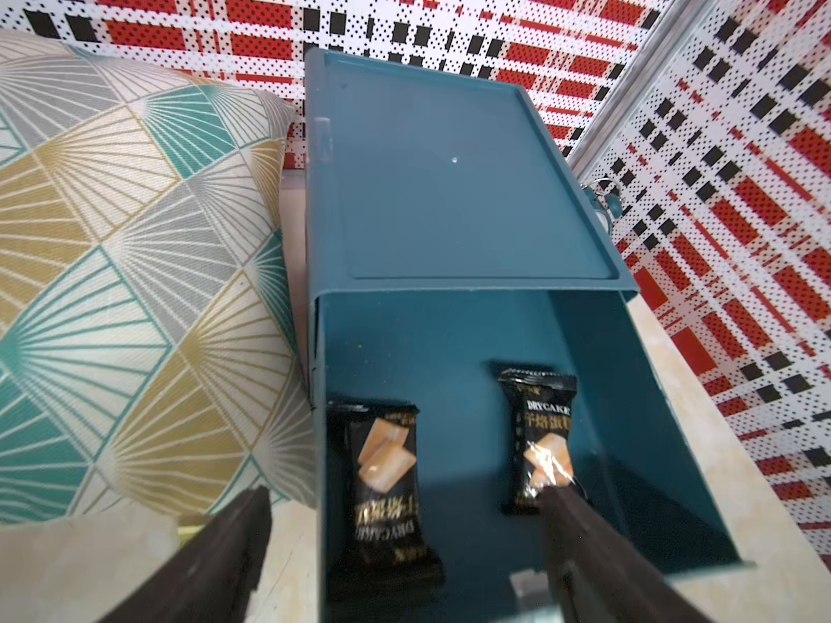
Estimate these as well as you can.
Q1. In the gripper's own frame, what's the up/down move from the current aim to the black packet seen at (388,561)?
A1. down by 77mm

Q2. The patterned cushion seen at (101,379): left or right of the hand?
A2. left

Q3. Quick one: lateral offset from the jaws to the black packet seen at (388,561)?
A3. left by 6mm

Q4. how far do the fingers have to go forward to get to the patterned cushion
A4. 96mm

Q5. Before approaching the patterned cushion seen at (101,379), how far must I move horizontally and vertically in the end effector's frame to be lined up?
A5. left by 169mm, then down by 35mm

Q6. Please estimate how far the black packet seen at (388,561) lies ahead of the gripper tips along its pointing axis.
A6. 29mm

